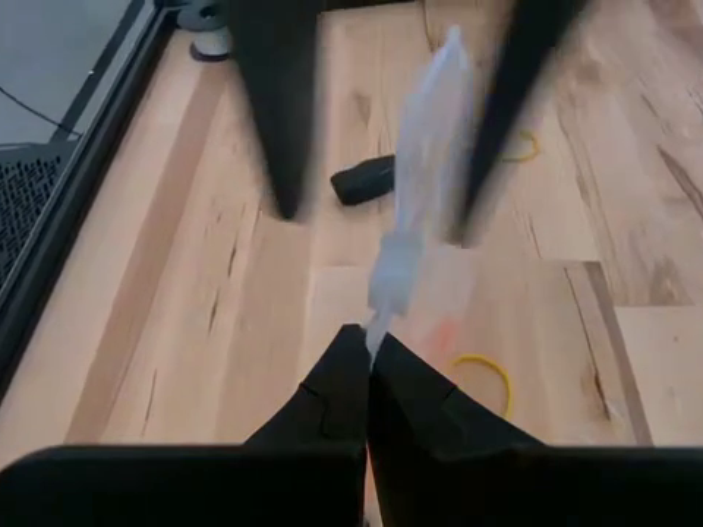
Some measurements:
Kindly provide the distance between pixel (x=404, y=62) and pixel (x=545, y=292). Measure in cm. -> About 25.0 cm
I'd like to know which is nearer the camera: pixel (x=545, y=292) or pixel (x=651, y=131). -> Pixel (x=545, y=292)
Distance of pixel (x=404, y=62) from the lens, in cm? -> About 42.3 cm
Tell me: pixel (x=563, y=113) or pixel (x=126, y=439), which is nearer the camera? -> Pixel (x=126, y=439)
